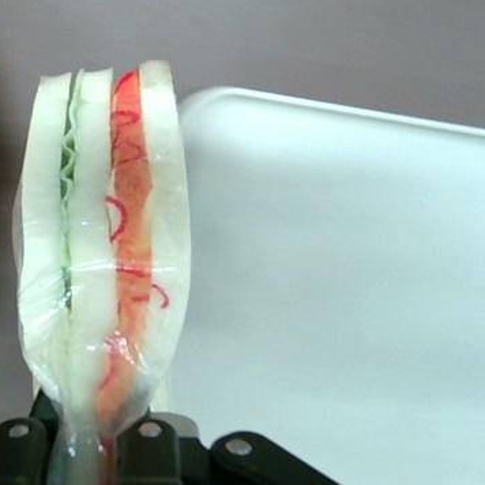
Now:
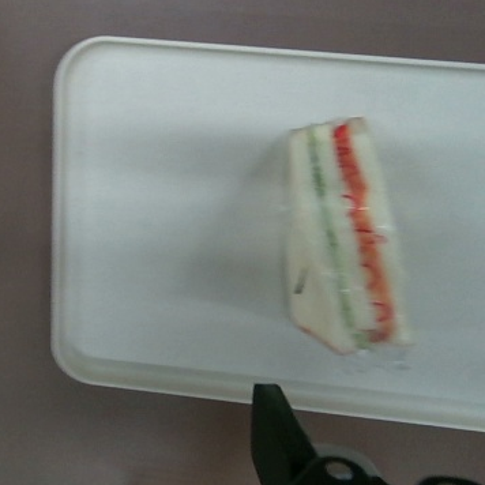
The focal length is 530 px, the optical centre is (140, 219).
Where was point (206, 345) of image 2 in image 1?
hidden
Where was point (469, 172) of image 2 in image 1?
out of view
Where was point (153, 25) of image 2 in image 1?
[293, 78]
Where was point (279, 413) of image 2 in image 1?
on the gripper
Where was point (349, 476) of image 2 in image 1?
on the gripper
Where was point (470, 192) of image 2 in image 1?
out of view
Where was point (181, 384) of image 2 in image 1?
out of view
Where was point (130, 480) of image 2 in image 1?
out of view
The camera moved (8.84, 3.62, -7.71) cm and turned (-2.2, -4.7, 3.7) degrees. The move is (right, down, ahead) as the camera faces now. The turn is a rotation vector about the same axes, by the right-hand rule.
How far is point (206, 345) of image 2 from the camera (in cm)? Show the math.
Match in image 1: hidden, so can't triangulate
Depth by eye ≈ 41.3 cm
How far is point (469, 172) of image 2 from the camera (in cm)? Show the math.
Match in image 1: out of view, so can't triangulate
Depth by eye ≈ 34.7 cm
